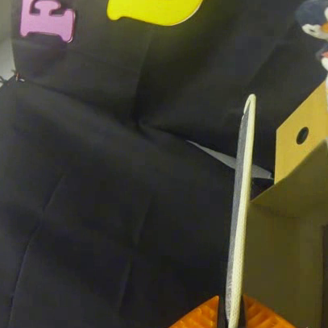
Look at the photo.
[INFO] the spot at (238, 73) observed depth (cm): 81.4
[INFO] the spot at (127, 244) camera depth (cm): 84.4
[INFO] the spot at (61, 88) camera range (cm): 117.4
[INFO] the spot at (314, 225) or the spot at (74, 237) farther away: spot at (74, 237)
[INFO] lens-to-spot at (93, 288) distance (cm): 72.8
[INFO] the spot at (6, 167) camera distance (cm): 90.8
